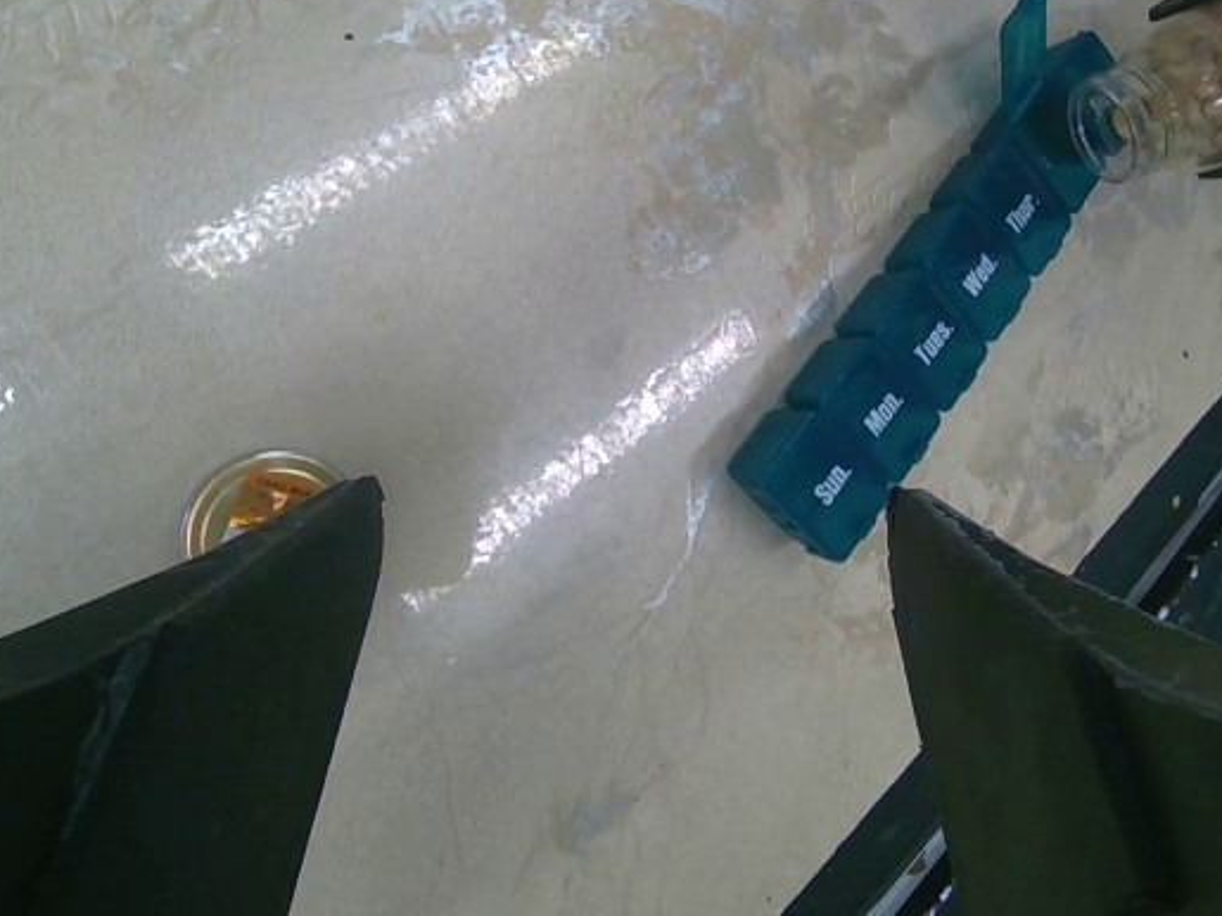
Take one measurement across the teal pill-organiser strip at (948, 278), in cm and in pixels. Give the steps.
Actual size ≈ 4.3 cm
Edge pixels: (898, 247), (1012, 319)
Apparent size = sqrt((1012 - 898)^2 + (319 - 247)^2) = 135 px
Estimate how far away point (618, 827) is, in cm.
25.4
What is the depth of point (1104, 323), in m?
0.35
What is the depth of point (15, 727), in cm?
6.5
